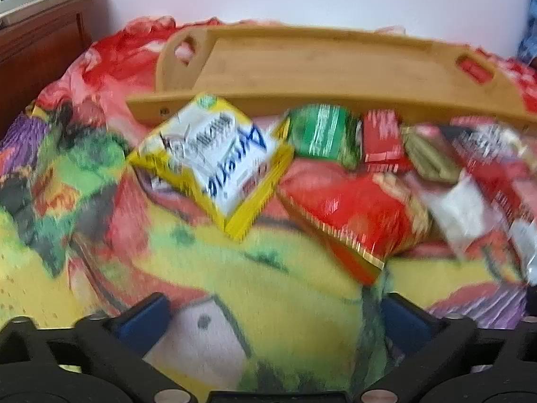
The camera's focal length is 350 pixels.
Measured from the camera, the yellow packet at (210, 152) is 0.203 m away.
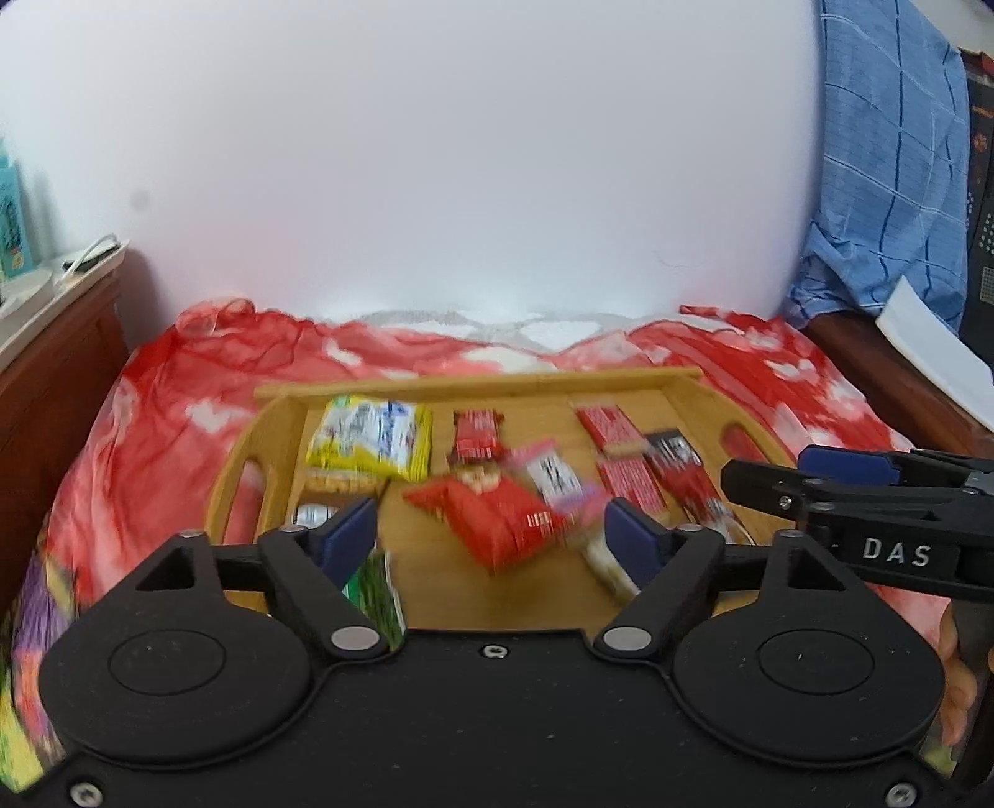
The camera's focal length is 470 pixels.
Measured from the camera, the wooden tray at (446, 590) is 0.229 m away.
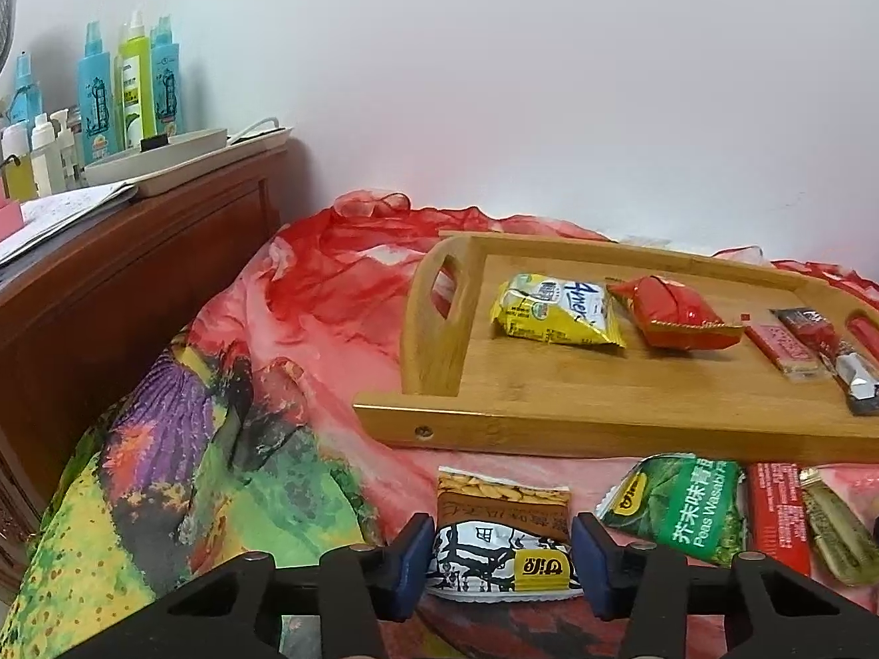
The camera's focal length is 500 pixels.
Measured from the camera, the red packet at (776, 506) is 0.189 m away.
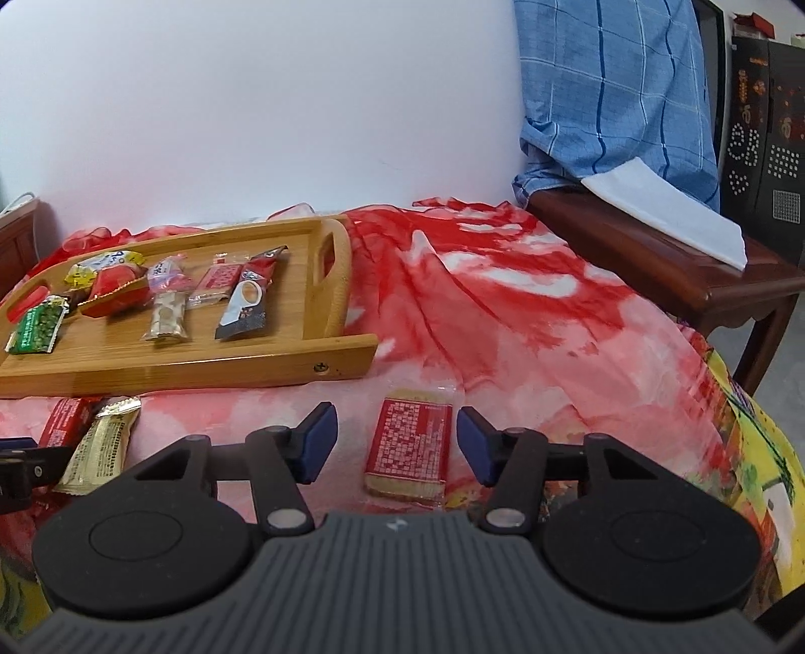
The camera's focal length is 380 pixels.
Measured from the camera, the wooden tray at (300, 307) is 0.267 m away.
